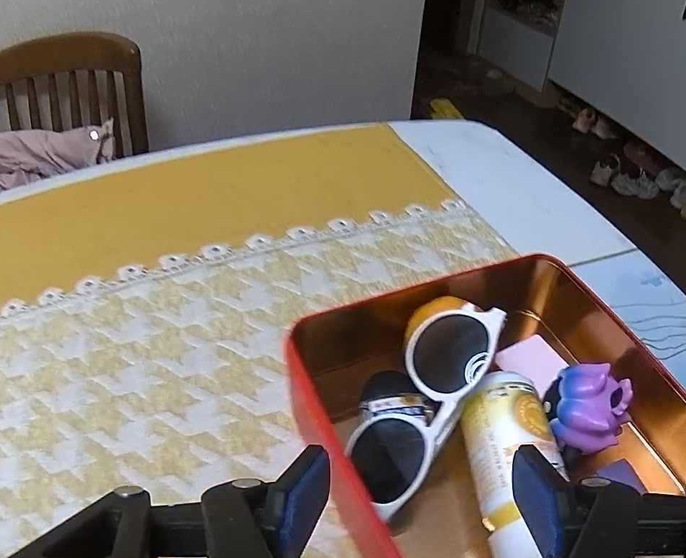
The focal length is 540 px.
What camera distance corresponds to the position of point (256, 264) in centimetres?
41.5

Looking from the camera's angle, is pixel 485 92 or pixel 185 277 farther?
pixel 485 92

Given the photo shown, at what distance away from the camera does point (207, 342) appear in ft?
1.17

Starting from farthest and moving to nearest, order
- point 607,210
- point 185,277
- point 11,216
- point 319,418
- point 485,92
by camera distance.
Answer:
point 485,92
point 607,210
point 11,216
point 185,277
point 319,418

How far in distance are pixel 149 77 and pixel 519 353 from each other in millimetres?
1081

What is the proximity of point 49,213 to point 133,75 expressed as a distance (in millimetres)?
529

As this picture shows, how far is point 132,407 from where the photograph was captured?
314 millimetres

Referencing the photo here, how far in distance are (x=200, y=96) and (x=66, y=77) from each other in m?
0.33

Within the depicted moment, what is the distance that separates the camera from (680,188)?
1.89 meters

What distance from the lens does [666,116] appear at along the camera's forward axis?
6.063ft

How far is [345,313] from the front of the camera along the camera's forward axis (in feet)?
0.97

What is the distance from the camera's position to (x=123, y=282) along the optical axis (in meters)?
0.40

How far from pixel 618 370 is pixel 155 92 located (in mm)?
1140

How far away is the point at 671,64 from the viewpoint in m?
1.74

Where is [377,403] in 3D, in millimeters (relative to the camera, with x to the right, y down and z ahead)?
(18, 68, 291)

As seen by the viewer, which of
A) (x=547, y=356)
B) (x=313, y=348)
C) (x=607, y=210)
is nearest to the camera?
(x=313, y=348)

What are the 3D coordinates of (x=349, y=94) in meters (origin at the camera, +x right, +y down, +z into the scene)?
(0.006, -0.474, 1.333)

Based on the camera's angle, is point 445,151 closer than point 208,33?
Yes

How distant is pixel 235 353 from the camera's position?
1.143 ft

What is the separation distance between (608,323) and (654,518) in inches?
9.50

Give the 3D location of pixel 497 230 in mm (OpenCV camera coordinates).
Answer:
(135, -44, 461)

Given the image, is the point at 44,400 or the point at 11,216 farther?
the point at 11,216

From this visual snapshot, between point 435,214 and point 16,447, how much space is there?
0.38 m
